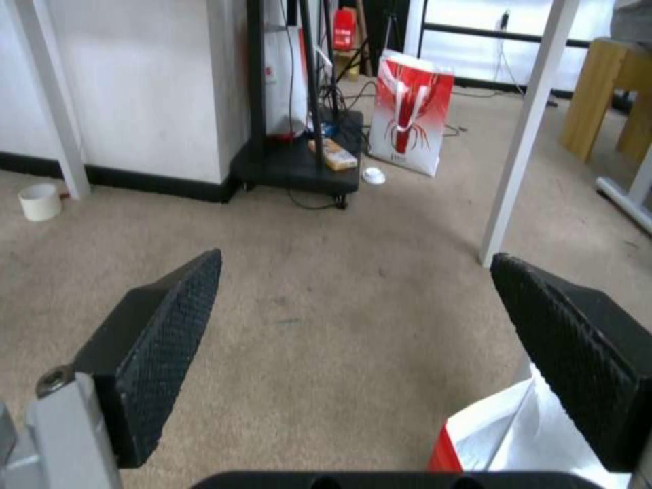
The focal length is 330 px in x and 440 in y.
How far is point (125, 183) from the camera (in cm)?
105.1
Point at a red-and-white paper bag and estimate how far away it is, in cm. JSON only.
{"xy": [411, 115], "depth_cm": 127.2}
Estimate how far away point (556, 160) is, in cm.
161.0
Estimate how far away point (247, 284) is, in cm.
78.6
